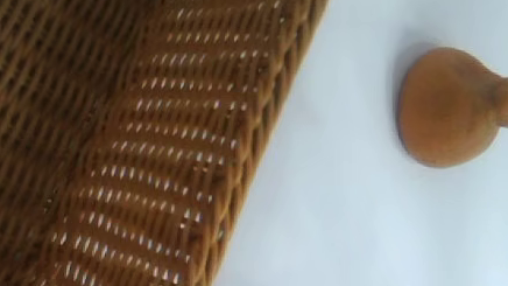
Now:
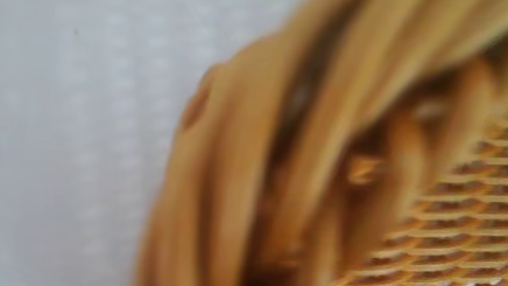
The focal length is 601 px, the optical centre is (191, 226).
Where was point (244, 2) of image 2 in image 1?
out of view
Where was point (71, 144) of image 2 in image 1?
out of view
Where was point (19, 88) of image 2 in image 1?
out of view
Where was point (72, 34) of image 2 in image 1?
out of view
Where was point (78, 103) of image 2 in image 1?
out of view
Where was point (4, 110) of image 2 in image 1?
out of view
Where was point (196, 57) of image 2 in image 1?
out of view
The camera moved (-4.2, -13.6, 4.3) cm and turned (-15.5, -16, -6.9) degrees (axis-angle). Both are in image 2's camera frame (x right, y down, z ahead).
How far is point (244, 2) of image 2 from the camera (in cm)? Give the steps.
Same point in image 1: out of view, so can't triangulate
Estimated depth ~ 13.8 cm
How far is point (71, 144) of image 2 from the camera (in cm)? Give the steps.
Same point in image 1: out of view, so can't triangulate
Estimated depth ~ 13.8 cm
